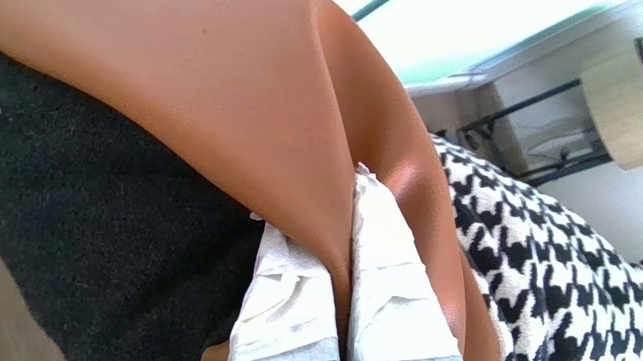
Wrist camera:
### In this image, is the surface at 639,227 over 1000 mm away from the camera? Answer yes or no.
Yes.

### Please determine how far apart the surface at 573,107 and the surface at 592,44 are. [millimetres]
215 mm.

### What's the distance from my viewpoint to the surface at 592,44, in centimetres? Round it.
185 cm.

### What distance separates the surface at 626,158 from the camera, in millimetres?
1613 mm.

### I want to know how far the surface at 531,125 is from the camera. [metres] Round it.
2.01 m.

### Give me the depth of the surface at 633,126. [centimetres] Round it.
157 cm.

